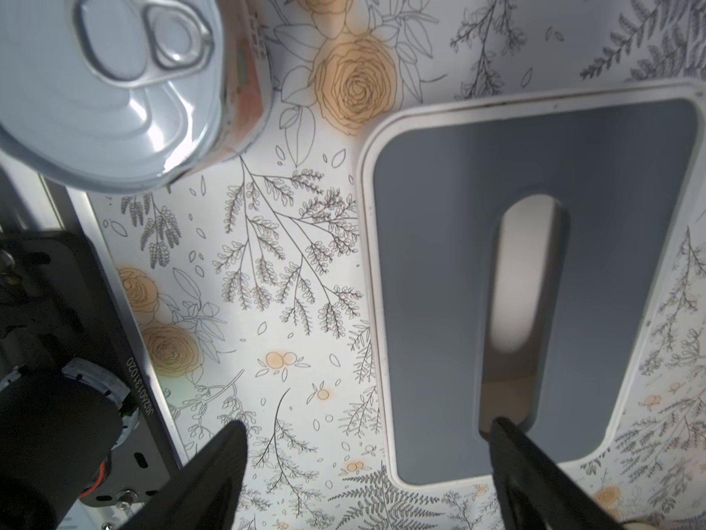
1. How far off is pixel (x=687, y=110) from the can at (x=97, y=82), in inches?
Roughly 9.7 inches
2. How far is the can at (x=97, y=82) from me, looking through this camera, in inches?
Roughly 3.2 inches
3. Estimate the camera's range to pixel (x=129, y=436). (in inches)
Roughly 8.0 inches
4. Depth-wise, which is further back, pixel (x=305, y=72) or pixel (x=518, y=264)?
Pixel (x=518, y=264)
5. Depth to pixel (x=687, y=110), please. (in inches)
Roughly 5.6 inches
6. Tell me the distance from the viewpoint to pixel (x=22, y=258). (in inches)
Roughly 6.0 inches
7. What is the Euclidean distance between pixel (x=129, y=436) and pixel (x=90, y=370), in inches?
Roughly 2.2 inches
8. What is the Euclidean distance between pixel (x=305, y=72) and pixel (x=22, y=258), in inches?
Roughly 6.4 inches
